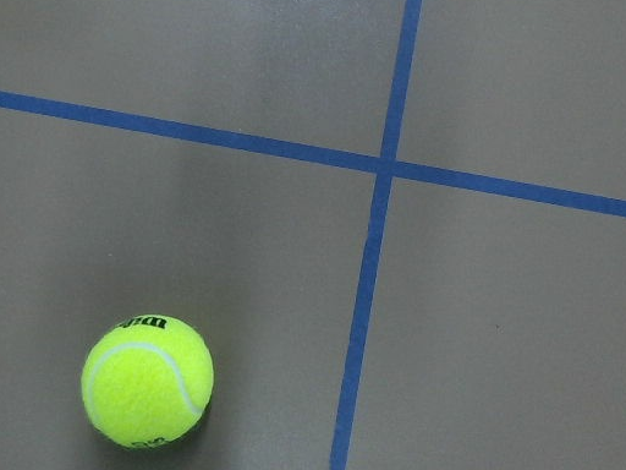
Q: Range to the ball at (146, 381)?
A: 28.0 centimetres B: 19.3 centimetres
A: A
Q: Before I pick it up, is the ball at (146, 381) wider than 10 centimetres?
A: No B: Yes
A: A
